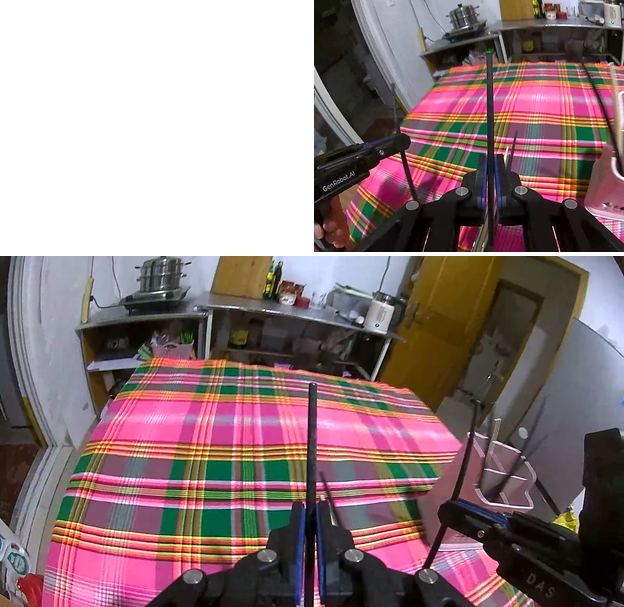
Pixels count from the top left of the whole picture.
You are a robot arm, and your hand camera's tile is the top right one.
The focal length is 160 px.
distance from camera to point (503, 90), in mm? 426 millimetres
Relative to the camera, is point (568, 181) farther off than point (534, 98)? Reply YES or NO. NO
Report the depth value at point (563, 44). Answer in mm. 1137 millimetres
Let me know how far beyond point (536, 132) point (414, 88) sits along the viewing direction. Answer in mm. 1084 millimetres
What's the range from the camera to point (386, 62), in mm? 1107 millimetres
Distance, point (503, 90) to point (386, 62), in mm? 1109 millimetres
Calculate the distance from point (536, 132) to point (563, 44). Answer in mm. 1343 millimetres
Now find how far point (534, 98) is from point (568, 181). Answer in mm. 217 millimetres
